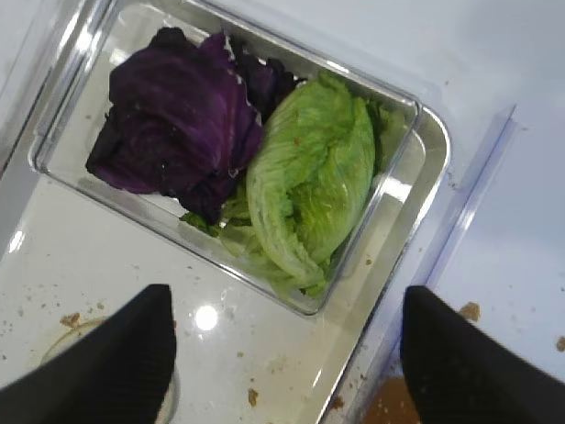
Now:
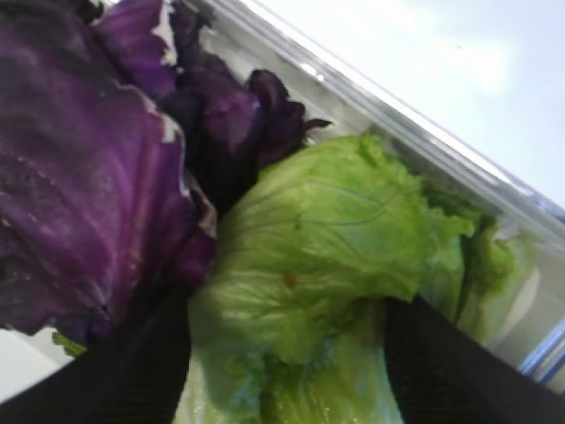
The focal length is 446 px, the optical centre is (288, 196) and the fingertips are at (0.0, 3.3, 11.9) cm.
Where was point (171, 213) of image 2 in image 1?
[244, 113]
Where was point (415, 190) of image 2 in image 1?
[346, 91]
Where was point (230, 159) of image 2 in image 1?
[263, 97]
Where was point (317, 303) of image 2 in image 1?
[310, 148]
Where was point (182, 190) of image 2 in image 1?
[247, 104]
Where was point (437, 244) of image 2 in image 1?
[357, 113]
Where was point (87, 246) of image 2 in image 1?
[209, 134]
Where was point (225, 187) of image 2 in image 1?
[262, 110]
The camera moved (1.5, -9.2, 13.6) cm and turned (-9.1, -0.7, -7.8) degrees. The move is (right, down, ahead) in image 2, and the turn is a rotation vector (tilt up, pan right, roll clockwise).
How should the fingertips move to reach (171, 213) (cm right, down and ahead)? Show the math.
In image 1: (244, 113)
Lens distortion: small
With the camera's turn undone = (244, 113) rotated by (9.1, 0.7, 7.8) degrees = (265, 32)
Disparity in y = 32 - 213 = -181 px
Pixels from centre = 32 - 196 = -164 px
Depth = (focal length · move down - pixels from centre · move ahead) / disparity = (446 · (-9.2) - (-164) · 13.6) / (-181) = (-4103.2 - (-2230.4)) / (-181) = -1872.8 / (-181) = 10.3 cm
Right of the camera = (x - centre x) · depth / focal length = (171 - 288) · 10.3 / 446 = -2.7 cm
Down from the camera = (y - centre y) · depth / focal length = (213 - 196) · 10.3 / 446 = 0.4 cm
From the fingertips = (right, down, depth) - fingertips = (-2.7, 0.4, 10.3) - (0.0, 3.3, 11.9) = (-2.7, -2.9, -1.6) cm
Between the fingers? no
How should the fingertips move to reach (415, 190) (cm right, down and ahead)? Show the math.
In image 1: (346, 91)
Lens distortion: small
With the camera's turn undone = (346, 91) rotated by (9.1, 0.7, 7.8) degrees = (374, 23)
Disparity in y = 23 - 190 = -167 px
Pixels from centre = 23 - 196 = -173 px
Depth = (focal length · move down - pixels from centre · move ahead) / disparity = (446 · (-9.2) - (-173) · 13.6) / (-167) = (-4103.2 - (-2352.8)) / (-167) = -1750.4 / (-167) = 10.5 cm
Right of the camera = (x - centre x) · depth / focal length = (415 - 288) · 10.5 / 446 = 3.0 cm
Down from the camera = (y - centre y) · depth / focal length = (190 - 196) · 10.5 / 446 = -0.1 cm
From the fingertips = (right, down, depth) - fingertips = (3.0, -0.1, 10.5) - (0.0, 3.3, 11.9) = (3.0, -3.4, -1.4) cm
Between the fingers? no
